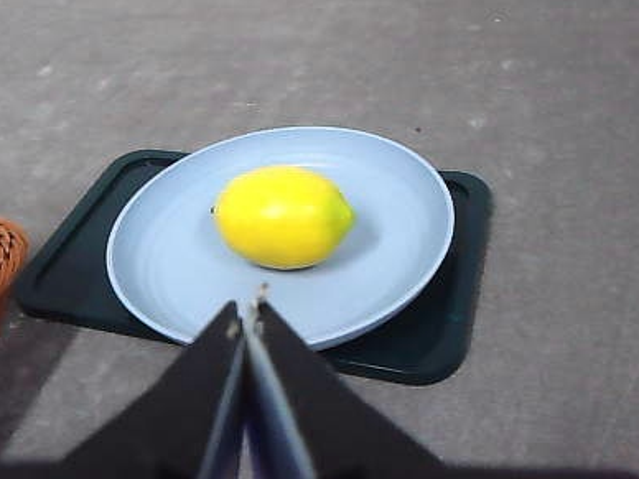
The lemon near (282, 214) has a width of 7 centimetres.
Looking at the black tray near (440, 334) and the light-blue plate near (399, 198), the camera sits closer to the black tray.
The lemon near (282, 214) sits 38 centimetres from the camera.
